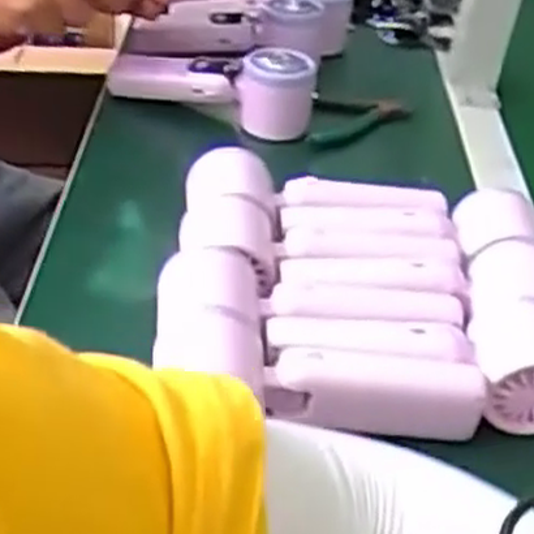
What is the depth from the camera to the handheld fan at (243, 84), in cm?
75.9
